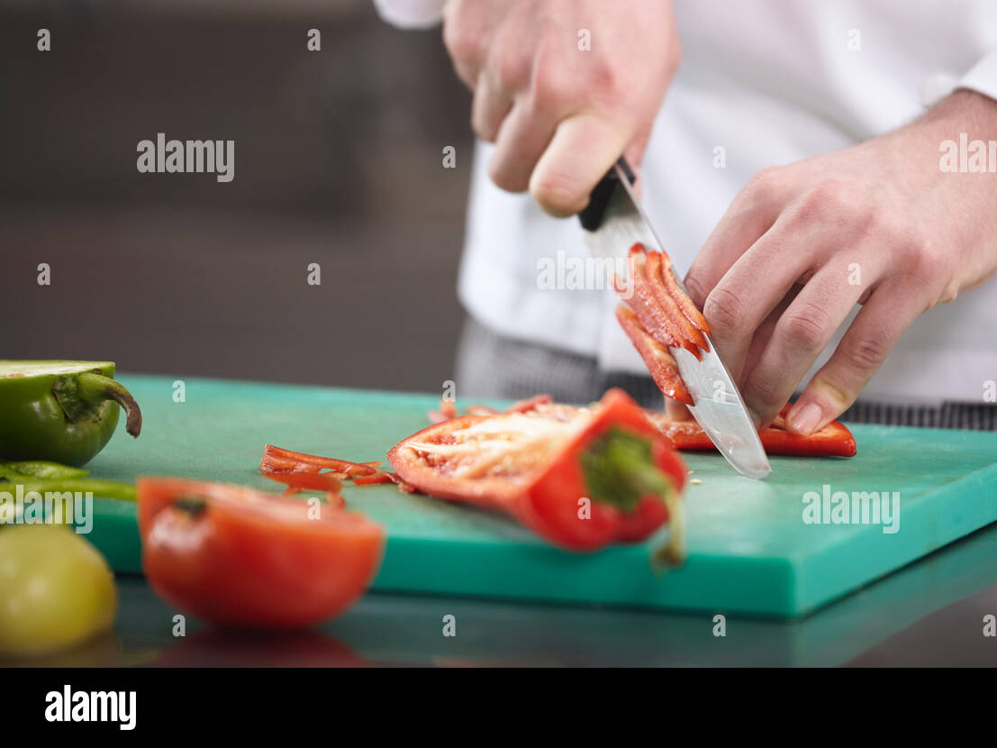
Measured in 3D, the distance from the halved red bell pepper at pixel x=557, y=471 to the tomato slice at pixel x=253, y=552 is 10.0cm.
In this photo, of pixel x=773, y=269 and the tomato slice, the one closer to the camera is the tomato slice.
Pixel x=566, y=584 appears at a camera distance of 63.1cm.
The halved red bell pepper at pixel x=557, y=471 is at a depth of 59.4cm.
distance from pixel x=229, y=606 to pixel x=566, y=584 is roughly 11.8cm
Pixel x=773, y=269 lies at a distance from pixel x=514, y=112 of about 15.9cm.
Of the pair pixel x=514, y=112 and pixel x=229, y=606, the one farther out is pixel x=514, y=112.
